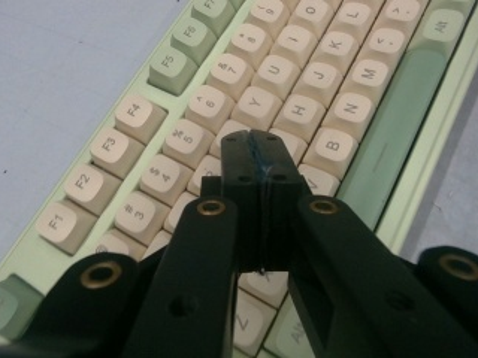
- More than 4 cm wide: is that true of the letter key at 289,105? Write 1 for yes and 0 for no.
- 0
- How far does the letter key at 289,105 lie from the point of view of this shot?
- 139 mm
